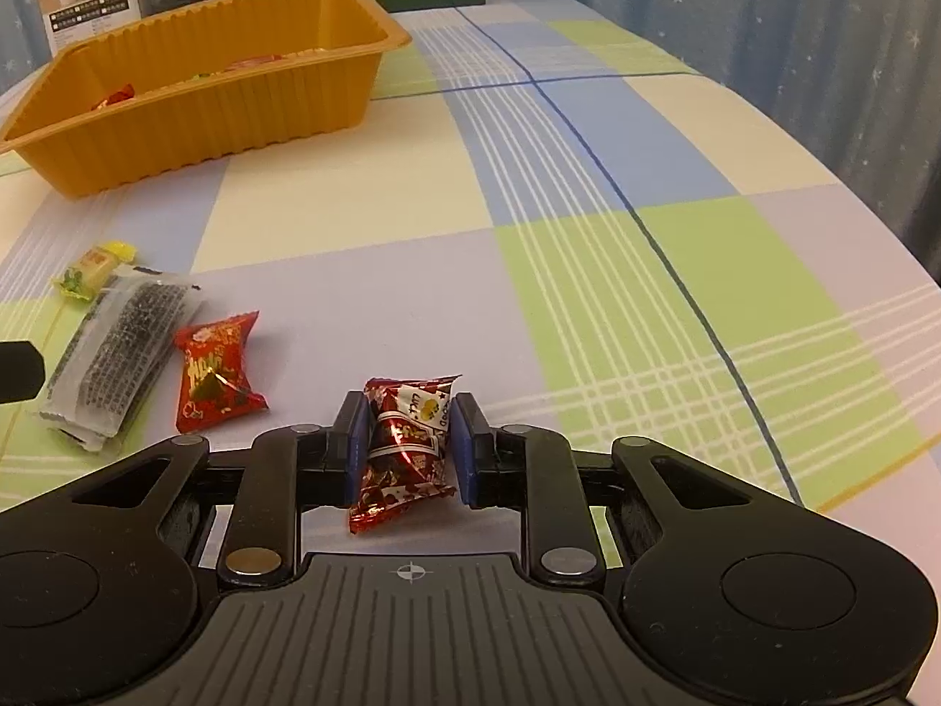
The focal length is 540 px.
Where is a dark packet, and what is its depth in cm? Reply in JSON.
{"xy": [124, 348], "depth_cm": 18.1}
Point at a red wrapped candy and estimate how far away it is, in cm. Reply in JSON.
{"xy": [408, 445], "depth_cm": 12.8}
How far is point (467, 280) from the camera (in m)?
0.23
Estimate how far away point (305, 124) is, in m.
0.33
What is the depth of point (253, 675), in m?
0.04
